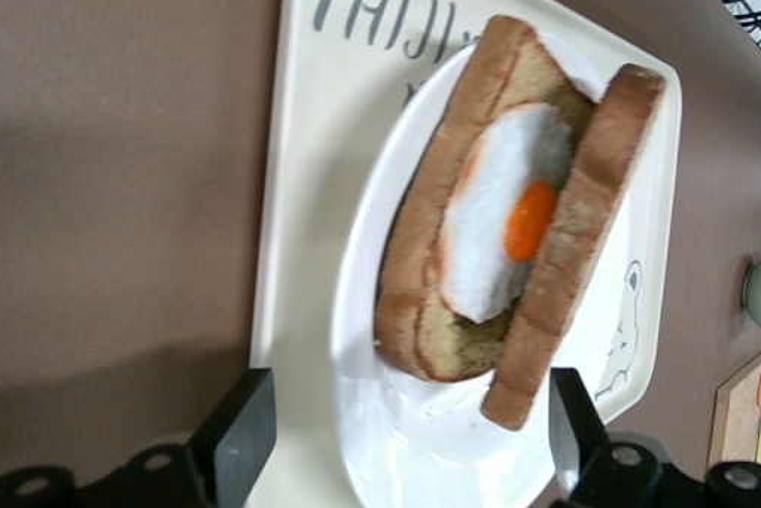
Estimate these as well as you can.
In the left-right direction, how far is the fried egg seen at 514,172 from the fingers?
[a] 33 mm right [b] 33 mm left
[a] 33 mm right
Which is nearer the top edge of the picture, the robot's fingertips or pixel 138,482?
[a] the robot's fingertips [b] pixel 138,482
[a] the robot's fingertips
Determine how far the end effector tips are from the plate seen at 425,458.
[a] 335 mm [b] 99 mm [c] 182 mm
[b] 99 mm
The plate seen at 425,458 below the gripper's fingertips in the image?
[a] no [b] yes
[b] yes
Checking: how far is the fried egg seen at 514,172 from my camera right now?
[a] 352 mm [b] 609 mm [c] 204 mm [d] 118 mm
[c] 204 mm
